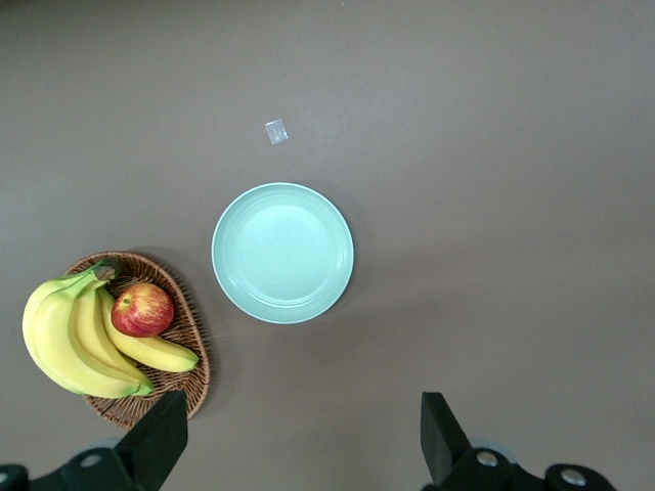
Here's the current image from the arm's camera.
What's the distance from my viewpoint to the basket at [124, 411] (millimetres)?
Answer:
606 millimetres
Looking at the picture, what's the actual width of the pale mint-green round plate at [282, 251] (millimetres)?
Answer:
199 millimetres
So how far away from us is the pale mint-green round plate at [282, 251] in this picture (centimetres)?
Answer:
56.9 centimetres
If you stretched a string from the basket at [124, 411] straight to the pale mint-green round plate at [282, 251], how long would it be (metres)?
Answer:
0.354 metres
